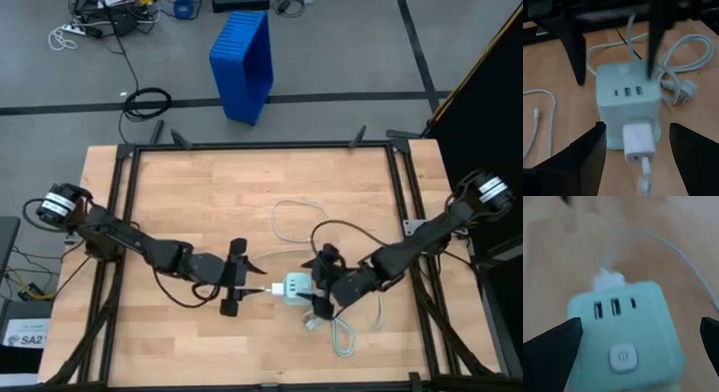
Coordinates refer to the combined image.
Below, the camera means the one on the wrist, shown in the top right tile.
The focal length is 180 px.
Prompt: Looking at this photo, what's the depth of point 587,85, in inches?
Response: 13.4 in.

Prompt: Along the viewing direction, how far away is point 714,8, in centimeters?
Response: 51.6 cm.

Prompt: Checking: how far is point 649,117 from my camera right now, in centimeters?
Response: 18.7 cm.

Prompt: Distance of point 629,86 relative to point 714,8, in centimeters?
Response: 49.1 cm.

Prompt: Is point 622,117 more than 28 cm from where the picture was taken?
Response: No.

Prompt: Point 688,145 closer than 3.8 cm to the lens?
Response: No.

